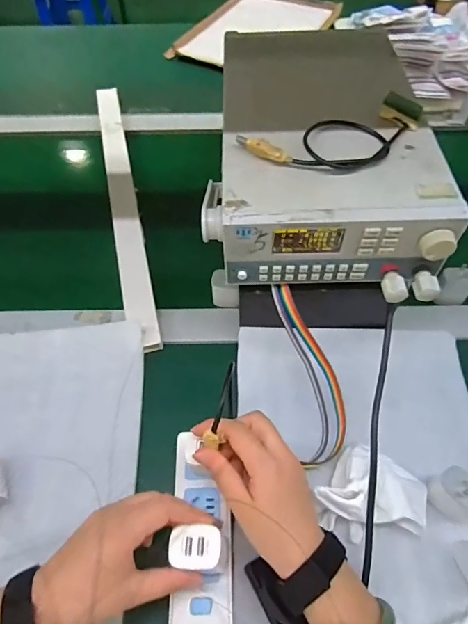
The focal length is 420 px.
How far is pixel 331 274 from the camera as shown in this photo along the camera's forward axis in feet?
1.361

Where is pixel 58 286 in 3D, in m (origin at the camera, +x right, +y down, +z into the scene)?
(-0.311, -0.045, 0.738)

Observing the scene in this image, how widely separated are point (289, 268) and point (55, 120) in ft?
2.439

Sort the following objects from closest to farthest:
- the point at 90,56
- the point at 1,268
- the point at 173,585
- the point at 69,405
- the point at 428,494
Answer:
the point at 173,585 < the point at 428,494 < the point at 69,405 < the point at 1,268 < the point at 90,56

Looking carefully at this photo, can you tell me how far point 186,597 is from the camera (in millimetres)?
359

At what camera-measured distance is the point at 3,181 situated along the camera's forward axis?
3.373 feet

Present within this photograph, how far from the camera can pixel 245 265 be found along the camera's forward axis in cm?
40.5

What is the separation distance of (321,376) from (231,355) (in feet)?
0.361

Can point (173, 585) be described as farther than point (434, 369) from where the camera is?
No

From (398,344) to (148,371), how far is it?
300 millimetres

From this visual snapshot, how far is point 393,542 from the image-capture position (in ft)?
1.294

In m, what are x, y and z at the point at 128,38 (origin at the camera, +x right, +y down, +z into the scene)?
(-0.296, -0.766, 1.145)

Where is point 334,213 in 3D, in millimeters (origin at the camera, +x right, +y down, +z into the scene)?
(87, -86, 357)

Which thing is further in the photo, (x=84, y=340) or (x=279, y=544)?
(x=84, y=340)

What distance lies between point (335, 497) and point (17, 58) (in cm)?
125.7

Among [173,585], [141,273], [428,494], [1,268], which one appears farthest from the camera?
[1,268]

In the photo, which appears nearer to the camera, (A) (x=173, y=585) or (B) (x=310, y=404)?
(A) (x=173, y=585)

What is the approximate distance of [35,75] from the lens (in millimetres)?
1106

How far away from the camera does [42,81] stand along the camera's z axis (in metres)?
1.118

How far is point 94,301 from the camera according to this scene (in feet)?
2.552

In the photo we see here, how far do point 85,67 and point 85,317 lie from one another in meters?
0.939

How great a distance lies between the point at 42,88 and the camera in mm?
1124

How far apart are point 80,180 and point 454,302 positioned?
99.8 centimetres
